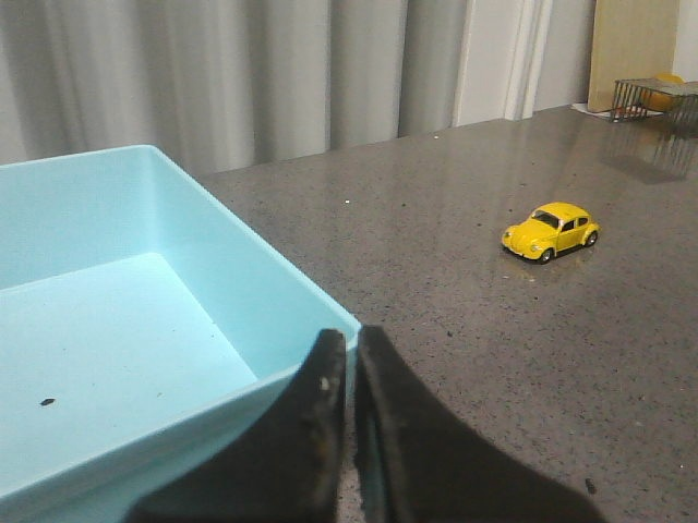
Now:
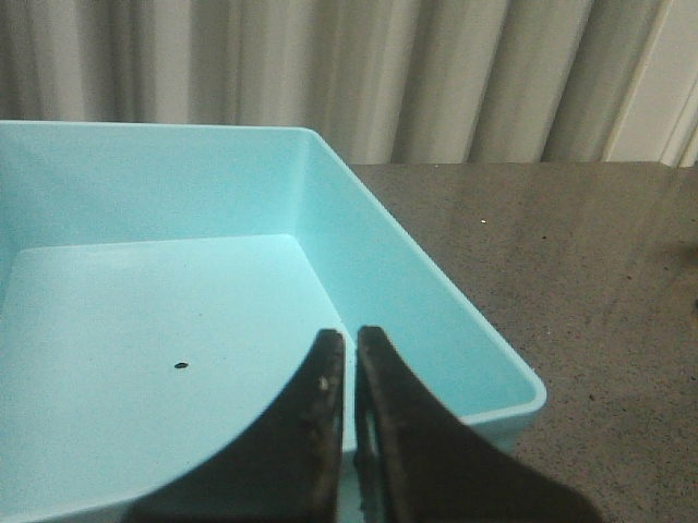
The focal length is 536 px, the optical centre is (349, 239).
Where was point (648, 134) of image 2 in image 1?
[487, 95]
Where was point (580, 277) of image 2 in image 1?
[437, 233]
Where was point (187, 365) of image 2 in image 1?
[53, 400]
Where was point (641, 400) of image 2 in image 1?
[492, 326]
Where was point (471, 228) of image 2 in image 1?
[336, 209]
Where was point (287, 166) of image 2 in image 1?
[132, 185]
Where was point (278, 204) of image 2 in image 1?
[133, 224]
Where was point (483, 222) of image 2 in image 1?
[347, 202]
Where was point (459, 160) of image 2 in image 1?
[322, 150]
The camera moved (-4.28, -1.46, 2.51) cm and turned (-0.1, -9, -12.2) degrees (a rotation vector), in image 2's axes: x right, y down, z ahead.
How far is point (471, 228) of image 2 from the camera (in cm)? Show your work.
In image 1: (336, 209)
Lens distortion: small
Corrected for the turn = (336, 209) rotated by (0.1, 9, 12.2) degrees = (427, 215)
Disparity in x = 427 - 471 = -44 px
Pixels from centre = 427 - 349 = 78 px
Depth = (focal length × move right - pixels from centre × move ahead) / disparity = (536 × (-4.28) - 78 × 2.51) / (-44) = (-2294.08 - 195.78) / (-44) = -2489.86 / (-44) = 56.6 cm
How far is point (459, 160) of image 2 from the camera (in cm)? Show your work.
In image 1: (322, 150)
Lens distortion: small
Corrected for the turn = (322, 150) rotated by (0.1, 9, 12.2) degrees = (426, 154)
Disparity in x = 426 - 459 = -33 px
Pixels from centre = 426 - 349 = 77 px
Depth = (focal length × move right - pixels from centre × move ahead) / disparity = (536 × (-4.28) - 77 × 2.51) / (-33) = (-2294.08 - 193.27) / (-33) = -2487.35 / (-33) = 75.4 cm
